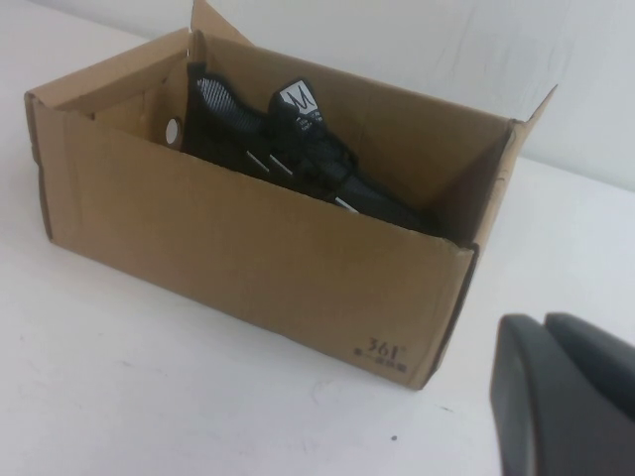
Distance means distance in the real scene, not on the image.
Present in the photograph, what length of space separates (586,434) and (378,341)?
314 mm

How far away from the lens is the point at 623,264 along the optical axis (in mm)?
579

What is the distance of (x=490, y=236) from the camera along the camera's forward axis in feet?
1.924

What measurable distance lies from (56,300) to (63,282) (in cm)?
2.1

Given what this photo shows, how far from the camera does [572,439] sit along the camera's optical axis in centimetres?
7.9

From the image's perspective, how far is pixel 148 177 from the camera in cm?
39.6

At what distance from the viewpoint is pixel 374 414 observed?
0.388 metres

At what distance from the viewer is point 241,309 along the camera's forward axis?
1.408 ft

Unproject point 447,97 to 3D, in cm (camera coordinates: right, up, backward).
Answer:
(17.4, 18.5, -75.1)

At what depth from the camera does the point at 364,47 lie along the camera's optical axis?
76.6cm

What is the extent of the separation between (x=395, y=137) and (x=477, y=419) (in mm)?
258

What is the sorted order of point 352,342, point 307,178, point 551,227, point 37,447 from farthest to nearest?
point 551,227 → point 307,178 → point 352,342 → point 37,447

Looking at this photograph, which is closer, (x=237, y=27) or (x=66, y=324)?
(x=66, y=324)

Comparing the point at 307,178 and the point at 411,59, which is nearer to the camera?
the point at 307,178

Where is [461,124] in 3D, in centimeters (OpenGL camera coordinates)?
(12.9, 10.2, -50.7)

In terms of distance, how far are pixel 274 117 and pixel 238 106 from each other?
0.042 m

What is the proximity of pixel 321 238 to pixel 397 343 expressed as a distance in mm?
88

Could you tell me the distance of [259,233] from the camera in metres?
0.380

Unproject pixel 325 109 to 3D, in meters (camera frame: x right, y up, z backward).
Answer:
(0.016, 0.126, -0.556)

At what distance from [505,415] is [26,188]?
1.733ft

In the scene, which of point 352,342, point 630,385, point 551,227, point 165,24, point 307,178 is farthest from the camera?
point 165,24

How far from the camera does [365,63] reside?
2.547ft

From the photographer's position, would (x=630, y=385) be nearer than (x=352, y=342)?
Yes
